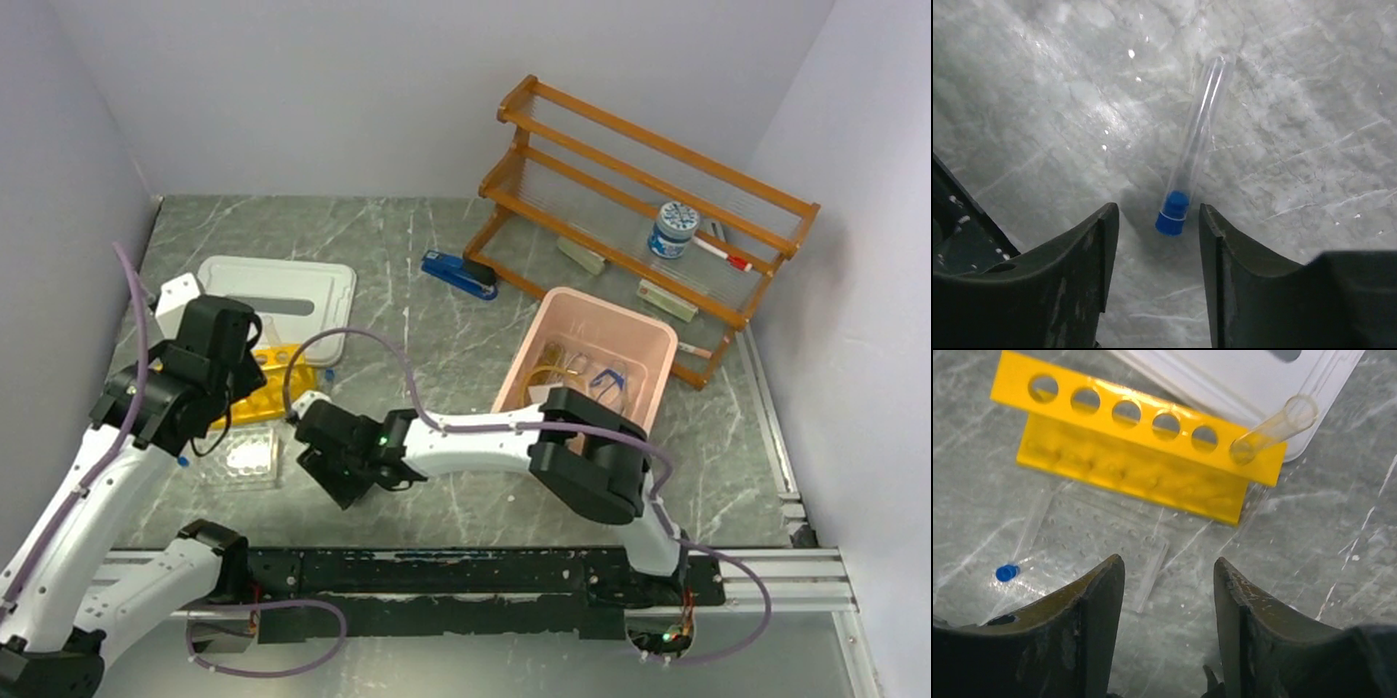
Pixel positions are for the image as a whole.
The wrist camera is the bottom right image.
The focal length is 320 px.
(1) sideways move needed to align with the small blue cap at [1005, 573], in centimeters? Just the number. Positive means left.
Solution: +13.1
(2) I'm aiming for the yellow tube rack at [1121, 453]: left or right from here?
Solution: left
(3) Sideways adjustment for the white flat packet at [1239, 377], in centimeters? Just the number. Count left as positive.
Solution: -6.4
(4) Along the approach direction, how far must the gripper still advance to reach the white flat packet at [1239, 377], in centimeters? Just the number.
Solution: 24.7
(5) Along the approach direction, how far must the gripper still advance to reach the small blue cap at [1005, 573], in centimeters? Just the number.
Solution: 4.5
